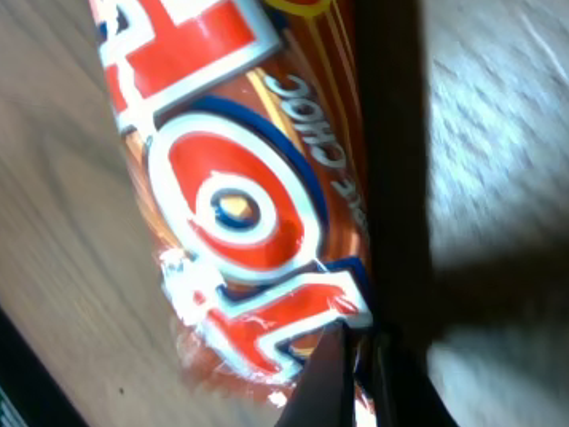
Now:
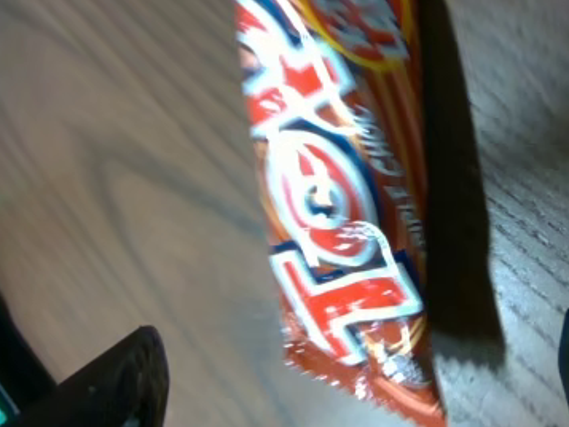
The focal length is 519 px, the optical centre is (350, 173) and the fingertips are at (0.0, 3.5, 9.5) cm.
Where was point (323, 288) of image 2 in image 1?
[241, 309]
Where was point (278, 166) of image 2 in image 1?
[166, 169]
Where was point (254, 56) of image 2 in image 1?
[103, 1]
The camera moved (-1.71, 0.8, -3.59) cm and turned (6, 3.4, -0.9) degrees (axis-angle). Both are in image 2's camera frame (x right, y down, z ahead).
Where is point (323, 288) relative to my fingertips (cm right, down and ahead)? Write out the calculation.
Same point in image 1: (241, 309)
Lens distortion: small
Without the rotation = (241, 309) rotated by (-6, -3.4, 0.9) degrees = (201, 369)
Shift in x = 201 - 323 = -122 px
Pixels from centre = 201 - 350 = -149 px
Depth = (focal length * move right - pixels from centre * move ahead) / shift = (519 * (-1.71) - (-149) * (-3.59)) / (-122) = (-887.49 - 534.91) / (-122) = -1422.4 / (-122) = 11.7 cm
Right of the camera = (x - centre x) * depth / focal length = (323 - 350) * 11.7 / 519 = -0.6 cm
Down from the camera = (y - centre y) * depth / focal length = (288 - 173) * 11.7 / 519 = 2.6 cm
Offset = (right, down, depth) - fingertips = (-0.6, 2.6, 11.7) - (0.0, 3.5, 9.5) = (-0.6, -0.9, 2.2) cm
Is that point where the fingertips would close? no
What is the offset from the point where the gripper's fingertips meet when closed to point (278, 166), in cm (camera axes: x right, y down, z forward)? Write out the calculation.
Same point in image 1: (166, 169)
Lens distortion: small
Without the rotation = (166, 169) rotated by (-6, -3.4, 0.9) degrees = (129, 221)
Shift in x = 129 - 278 = -149 px
Pixels from centre = 129 - 350 = -221 px
Depth = (focal length * move right - pixels from centre * move ahead) / shift = (519 * (-1.71) - (-221) * (-3.59)) / (-149) = (-887.49 - 793.39) / (-149) = -1680.88 / (-149) = 11.3 cm
Right of the camera = (x - centre x) * depth / focal length = (278 - 350) * 11.3 / 519 = -1.6 cm
Down from the camera = (y - centre y) * depth / focal length = (166 - 173) * 11.3 / 519 = -0.2 cm
Offset = (right, down, depth) - fingertips = (-1.6, -0.2, 11.3) - (0.0, 3.5, 9.5) = (-1.6, -3.7, 1.8) cm
Is that point where the fingertips would close? no
